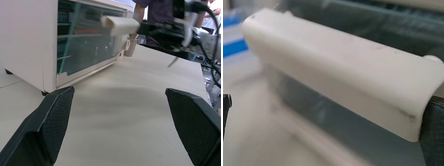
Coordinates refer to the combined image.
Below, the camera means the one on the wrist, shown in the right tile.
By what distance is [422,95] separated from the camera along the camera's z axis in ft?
0.287

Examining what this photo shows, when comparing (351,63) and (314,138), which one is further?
(314,138)

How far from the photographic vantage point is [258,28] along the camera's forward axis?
14.1 cm

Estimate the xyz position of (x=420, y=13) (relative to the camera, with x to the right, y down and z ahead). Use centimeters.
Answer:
(4.7, -3.8, 14.6)

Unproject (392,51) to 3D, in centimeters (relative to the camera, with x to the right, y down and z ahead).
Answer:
(2.3, -1.2, 10.6)

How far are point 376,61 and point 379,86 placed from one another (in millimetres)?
13

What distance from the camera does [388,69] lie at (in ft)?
0.321

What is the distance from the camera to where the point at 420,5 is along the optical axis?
0.142m

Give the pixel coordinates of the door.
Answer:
[365, 146]

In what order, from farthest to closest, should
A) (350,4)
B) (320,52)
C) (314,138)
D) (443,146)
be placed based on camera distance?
(314,138) > (350,4) > (320,52) > (443,146)

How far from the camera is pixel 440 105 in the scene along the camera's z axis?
82mm

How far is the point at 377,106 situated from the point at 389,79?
11 mm

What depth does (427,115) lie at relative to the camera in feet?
0.283

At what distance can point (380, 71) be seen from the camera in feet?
0.320

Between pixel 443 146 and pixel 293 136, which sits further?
pixel 293 136

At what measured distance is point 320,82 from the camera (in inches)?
4.66

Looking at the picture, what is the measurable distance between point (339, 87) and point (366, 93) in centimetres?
1.5
